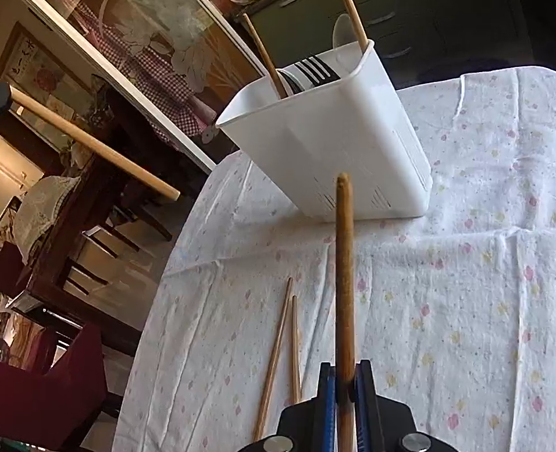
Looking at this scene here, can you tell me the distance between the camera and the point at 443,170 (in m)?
0.329

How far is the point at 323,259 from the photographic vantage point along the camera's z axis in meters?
0.352

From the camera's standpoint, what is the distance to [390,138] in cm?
25.4

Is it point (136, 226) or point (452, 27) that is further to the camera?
point (136, 226)

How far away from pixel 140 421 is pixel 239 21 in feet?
6.157

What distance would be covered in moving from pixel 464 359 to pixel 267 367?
0.601 ft

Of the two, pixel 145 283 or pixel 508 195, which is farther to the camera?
pixel 145 283

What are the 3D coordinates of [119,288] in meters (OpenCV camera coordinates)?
(-1.247, 0.433, 2.576)

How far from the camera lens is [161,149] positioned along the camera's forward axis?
1877 mm

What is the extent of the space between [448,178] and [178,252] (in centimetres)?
41.5

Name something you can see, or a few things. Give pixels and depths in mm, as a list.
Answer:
- flowered white cloth (487, 312): 224 mm
- white utensil caddy (342, 139): 265 mm
- pale spoon (345, 35): 256 mm

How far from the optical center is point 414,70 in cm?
174.8

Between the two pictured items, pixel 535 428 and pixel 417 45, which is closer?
pixel 535 428

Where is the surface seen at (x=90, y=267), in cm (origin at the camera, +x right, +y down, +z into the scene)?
(-192.8, 33.2, 329.3)

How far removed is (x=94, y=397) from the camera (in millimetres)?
1178

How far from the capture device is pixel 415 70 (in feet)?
5.733

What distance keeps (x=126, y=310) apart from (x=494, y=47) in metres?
2.765

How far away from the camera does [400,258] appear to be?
29.5cm
